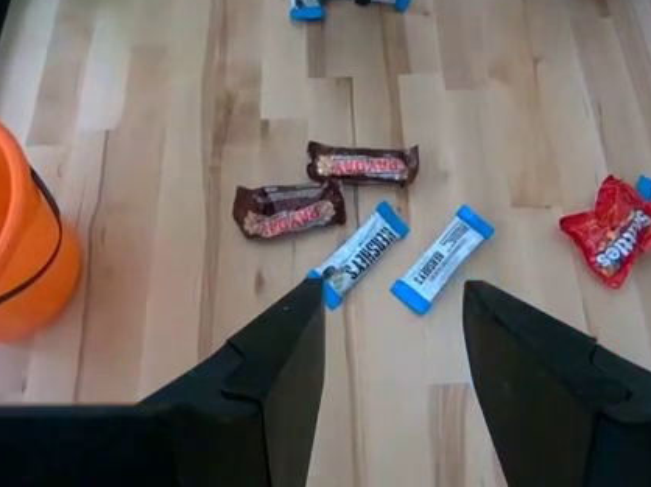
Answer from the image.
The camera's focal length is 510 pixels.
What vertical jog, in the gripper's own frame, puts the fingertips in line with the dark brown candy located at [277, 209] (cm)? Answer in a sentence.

For the arm to point straight at the dark brown candy located at [277, 209], its up/down shift in the gripper's own frame is 8.4 cm down.

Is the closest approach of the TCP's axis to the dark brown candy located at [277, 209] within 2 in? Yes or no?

No.

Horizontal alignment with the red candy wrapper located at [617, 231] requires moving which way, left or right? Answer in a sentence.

Relative to my fingers, the red candy wrapper located at [617, 231] is on my right.

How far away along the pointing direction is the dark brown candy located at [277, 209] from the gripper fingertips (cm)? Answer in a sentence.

To be level with the dark brown candy located at [277, 209], the gripper must still advance 29.6 cm.

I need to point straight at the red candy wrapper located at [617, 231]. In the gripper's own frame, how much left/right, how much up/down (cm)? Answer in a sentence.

In gripper coordinates, pointing the fingers straight at the red candy wrapper located at [617, 231] calls for a shift of 20.2 cm to the right and 9.4 cm down.

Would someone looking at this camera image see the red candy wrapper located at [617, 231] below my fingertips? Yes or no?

No.

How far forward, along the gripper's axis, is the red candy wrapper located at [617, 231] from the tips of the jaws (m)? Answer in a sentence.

The axial distance from the jaws to the red candy wrapper located at [617, 231] is 0.275 m.

